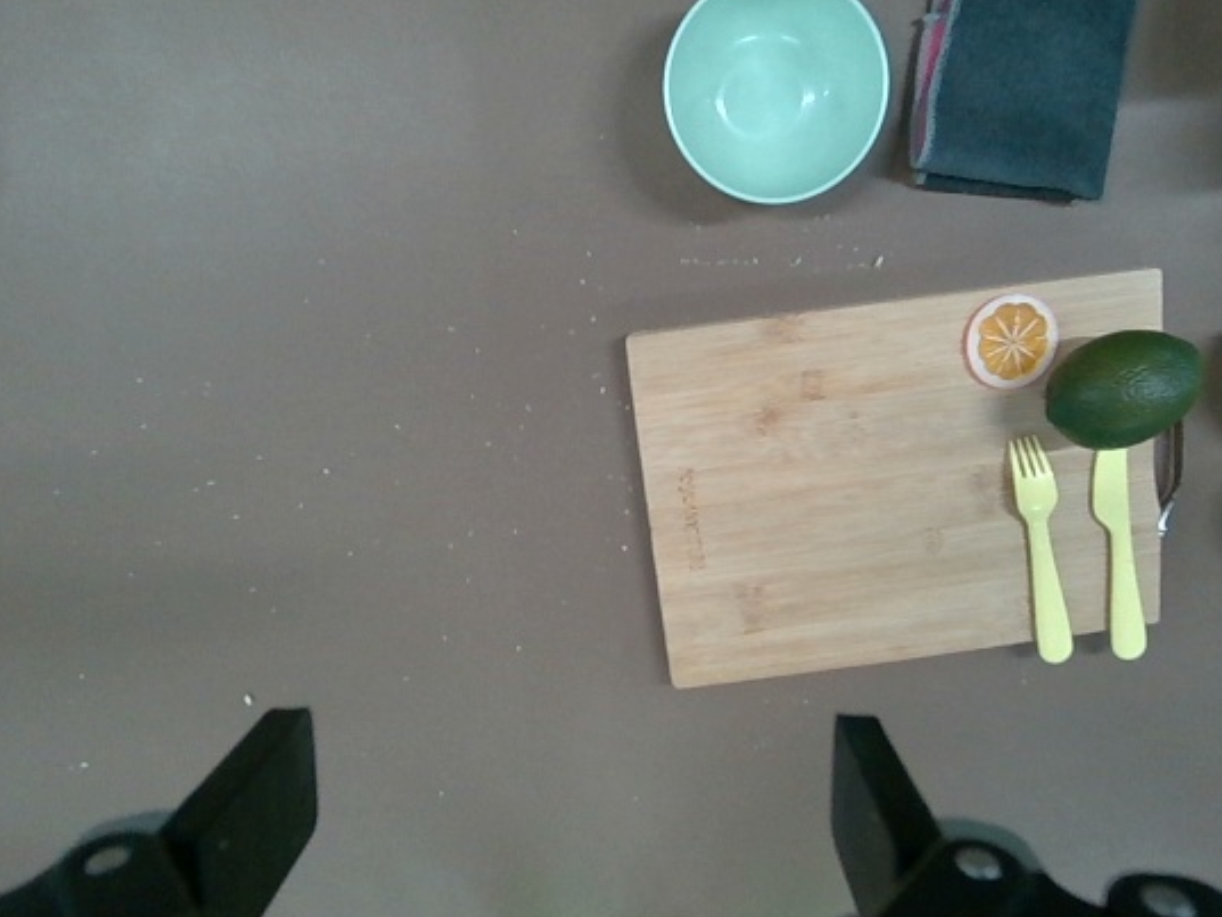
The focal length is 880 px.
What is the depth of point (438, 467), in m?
0.562
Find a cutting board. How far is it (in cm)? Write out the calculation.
Pixel: (834, 519)
Opposite edges: (892, 300), (937, 654)
Apparent span = √((937 - 892)² + (654 - 300)²) = 357 px
True span ≈ 23.8 cm
Distance = focal length · true span / apparent span = 880 · 23.8 / 357 = 58.7 cm
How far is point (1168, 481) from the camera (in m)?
0.569
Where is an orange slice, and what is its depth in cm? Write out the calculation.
Pixel: (1011, 337)
Opposite edges: (1011, 294), (1011, 387)
Apparent span = 387 - 294 = 93 px
True span ≈ 5.7 cm
Distance = focal length · true span / apparent span = 880 · 5.7 / 93 = 53.9 cm
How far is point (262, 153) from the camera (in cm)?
51.7
